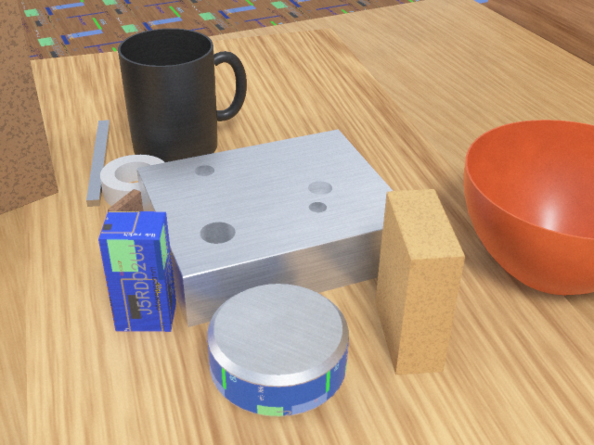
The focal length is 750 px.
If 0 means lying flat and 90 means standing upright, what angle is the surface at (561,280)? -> 62 deg
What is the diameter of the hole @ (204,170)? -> 1.5 centimeters
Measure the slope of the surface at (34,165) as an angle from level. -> 90 deg
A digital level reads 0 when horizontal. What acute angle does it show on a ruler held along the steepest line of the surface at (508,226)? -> 86 deg
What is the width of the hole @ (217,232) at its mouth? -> 2.4 centimeters
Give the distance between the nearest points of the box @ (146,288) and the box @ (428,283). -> 13.7 centimeters
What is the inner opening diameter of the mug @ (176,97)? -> 7.5 centimeters
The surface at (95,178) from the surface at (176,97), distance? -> 9.7 centimeters
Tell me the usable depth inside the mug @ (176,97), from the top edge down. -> 9.0 centimeters
